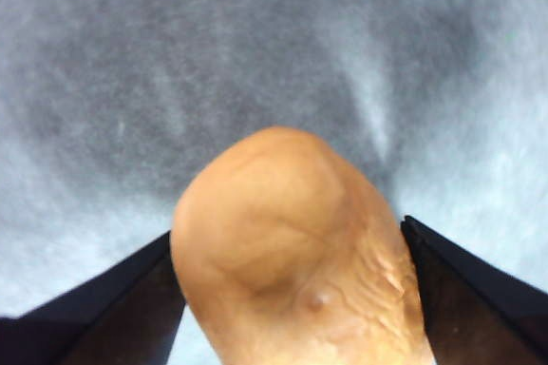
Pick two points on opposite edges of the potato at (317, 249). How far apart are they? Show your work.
Physical span ≈ 5.7 cm
Endpoints: (171, 249), (407, 249)
Span in the image = 407 − 171 = 236 px
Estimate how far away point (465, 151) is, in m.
0.150
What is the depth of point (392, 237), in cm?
10.3
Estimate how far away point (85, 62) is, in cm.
12.7
